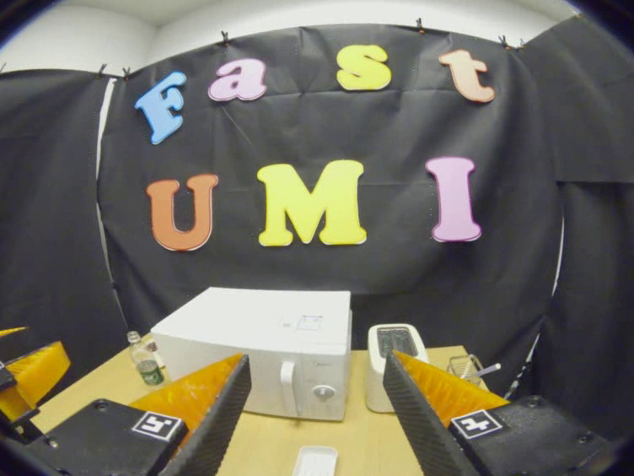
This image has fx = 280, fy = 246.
Operator: I need to know: is point 201,160 nearer the camera than the white toaster seen at 374,387 is? True or false?
Robot: false
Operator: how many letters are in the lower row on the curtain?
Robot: three
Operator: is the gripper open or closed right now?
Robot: the gripper is open, with its fingers spread apart.
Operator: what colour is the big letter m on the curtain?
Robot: yellow
Operator: If I drew a straight line from point 463,78 to point 247,123, how long would it be? Use inches. Round it.
Robot: I'd say 33 in.
Operator: Estimate the true distance between the white toaster seen at 374,387 and point 368,244. Use inches. Round it.
Robot: roughly 20 in
